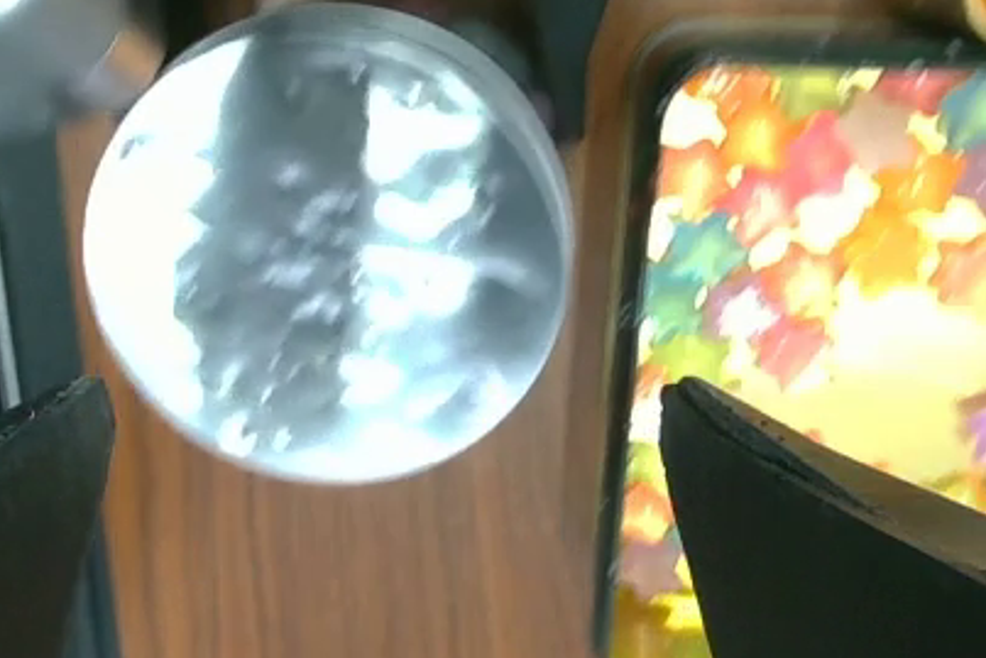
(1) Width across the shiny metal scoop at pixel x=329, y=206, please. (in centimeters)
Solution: about 8.4 cm
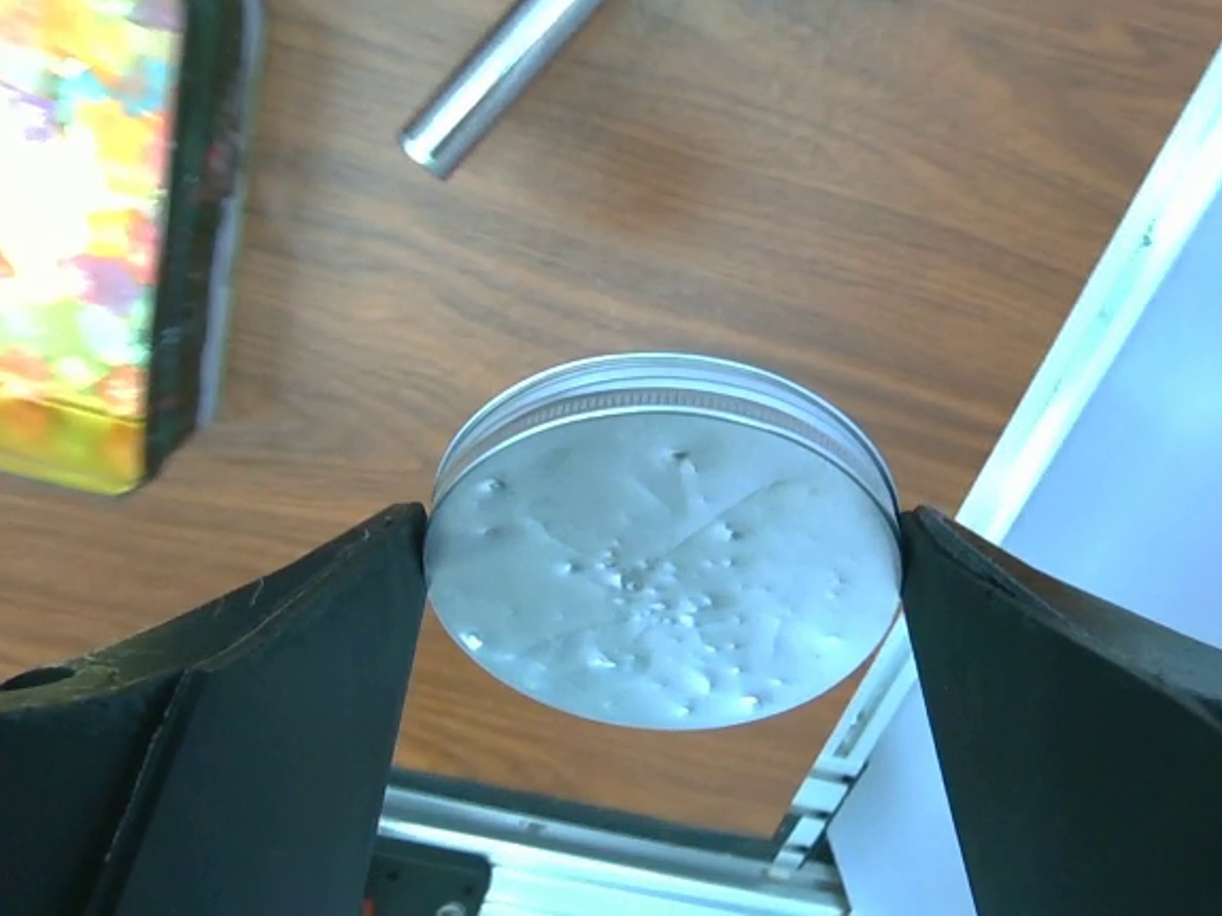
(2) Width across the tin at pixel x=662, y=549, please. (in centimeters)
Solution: about 7.7 cm
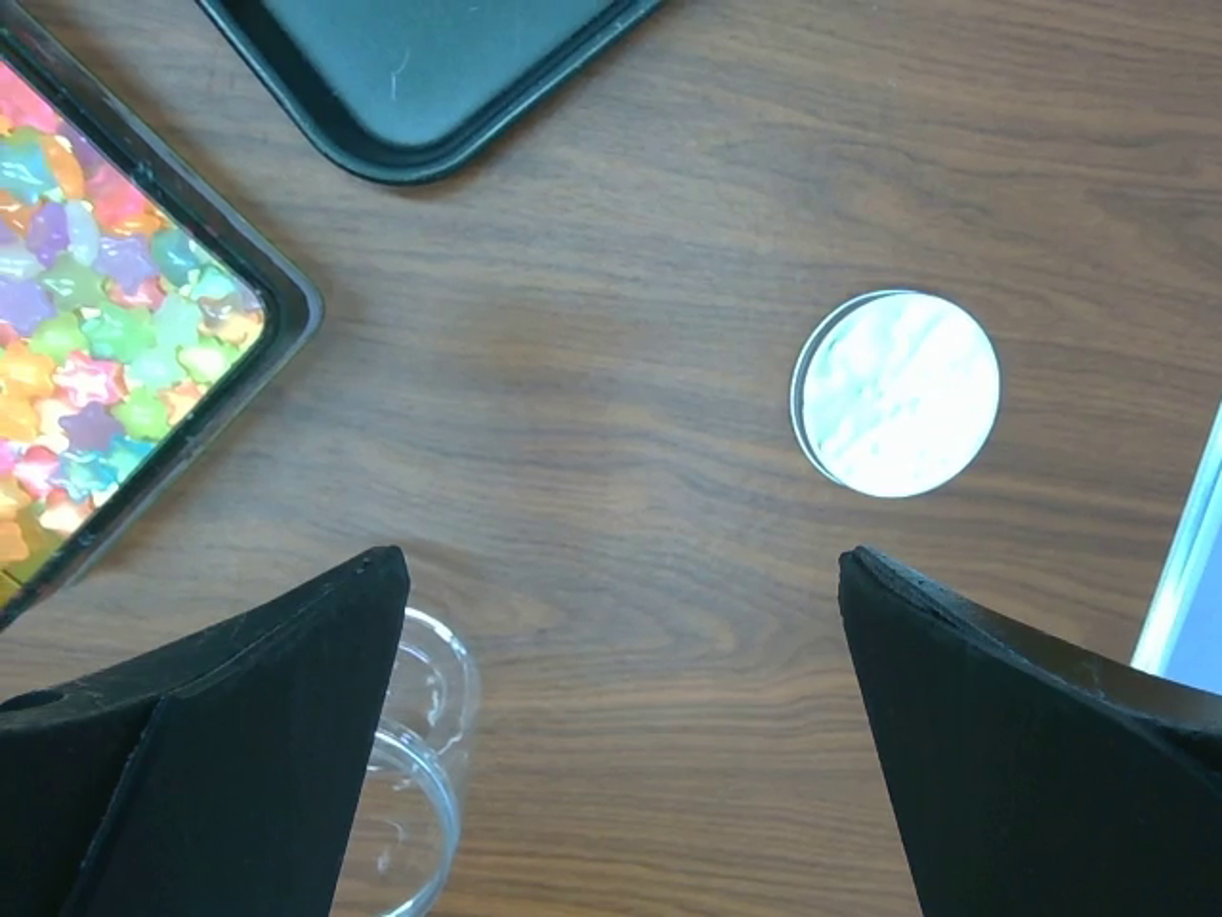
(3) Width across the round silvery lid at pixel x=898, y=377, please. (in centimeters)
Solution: about 8.8 cm
